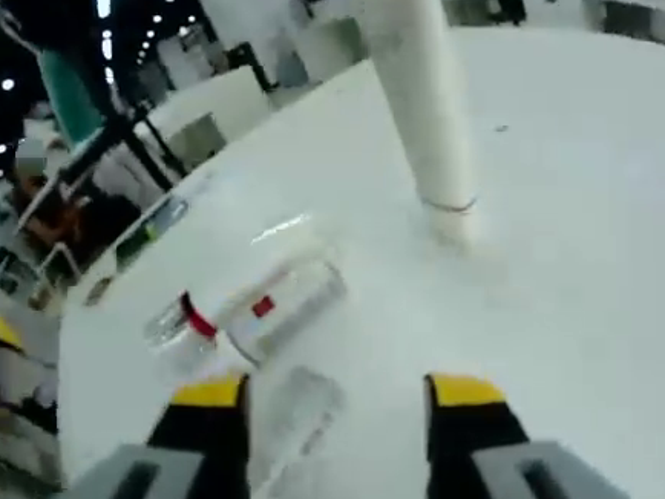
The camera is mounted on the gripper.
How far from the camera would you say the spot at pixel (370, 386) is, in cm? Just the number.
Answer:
16.5
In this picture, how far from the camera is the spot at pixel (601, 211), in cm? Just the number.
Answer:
16.7
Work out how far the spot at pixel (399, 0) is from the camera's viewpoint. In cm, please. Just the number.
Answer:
11.0
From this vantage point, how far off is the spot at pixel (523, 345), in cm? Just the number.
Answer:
14.2
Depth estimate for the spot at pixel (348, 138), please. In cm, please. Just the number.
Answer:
39.1
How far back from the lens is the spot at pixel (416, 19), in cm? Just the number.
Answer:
11.2
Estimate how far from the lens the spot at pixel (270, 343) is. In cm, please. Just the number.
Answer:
19.5
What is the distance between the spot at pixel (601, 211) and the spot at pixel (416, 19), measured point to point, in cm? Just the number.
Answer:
18.1
